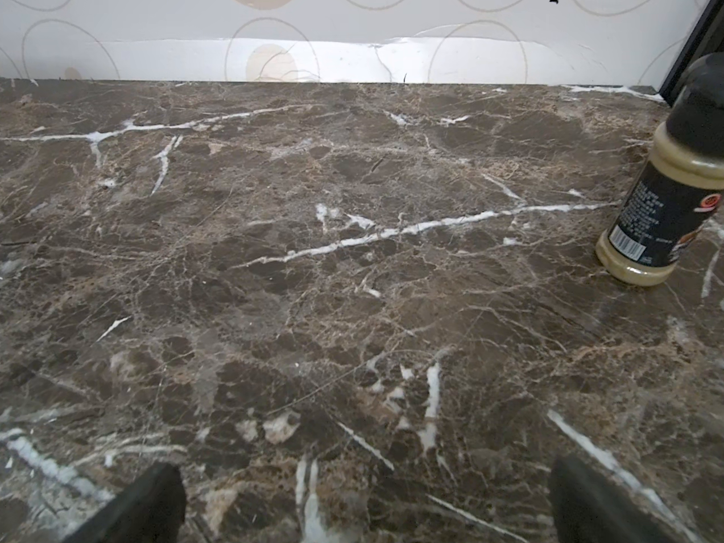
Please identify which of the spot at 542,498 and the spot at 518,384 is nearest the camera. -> spot at 542,498
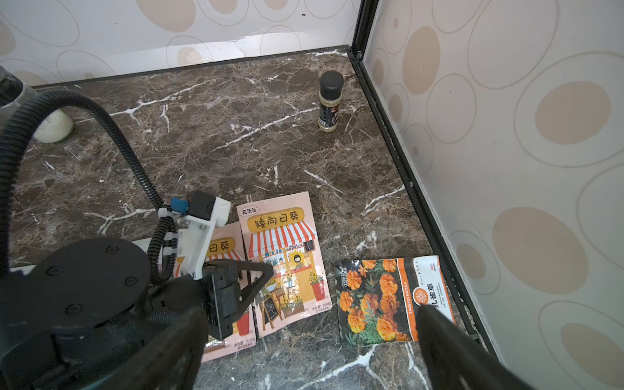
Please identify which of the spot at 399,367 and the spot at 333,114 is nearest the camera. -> spot at 399,367
